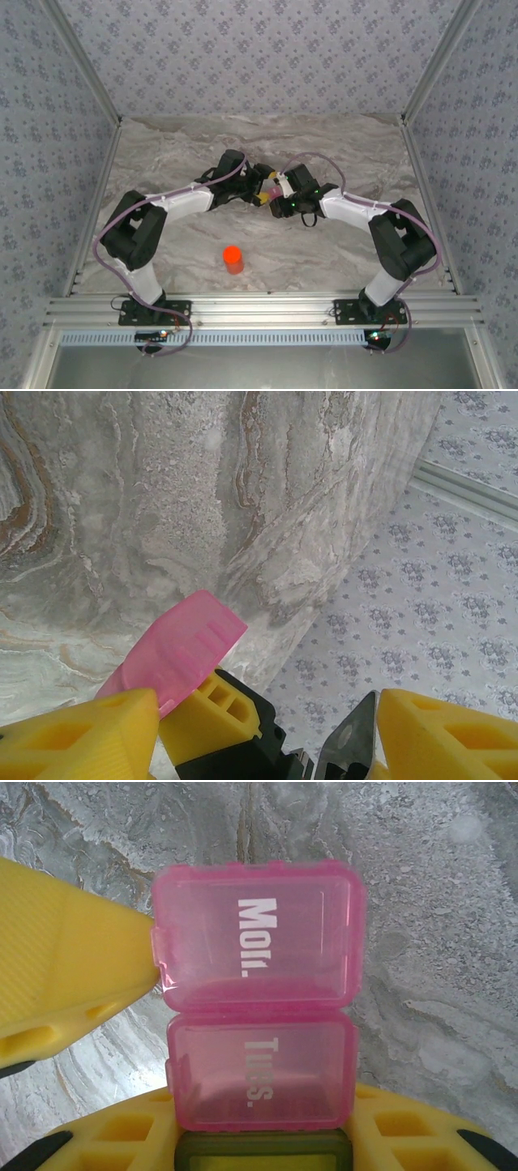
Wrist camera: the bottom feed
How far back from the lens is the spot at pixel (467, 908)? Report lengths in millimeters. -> 125 millimeters
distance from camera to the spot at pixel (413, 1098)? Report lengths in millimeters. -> 124 millimeters
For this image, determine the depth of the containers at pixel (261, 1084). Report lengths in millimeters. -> 66 millimeters
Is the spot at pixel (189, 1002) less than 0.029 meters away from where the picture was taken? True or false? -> false
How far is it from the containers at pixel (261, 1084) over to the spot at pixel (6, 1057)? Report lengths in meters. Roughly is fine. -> 0.05 meters
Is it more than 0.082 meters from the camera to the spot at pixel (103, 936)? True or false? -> false
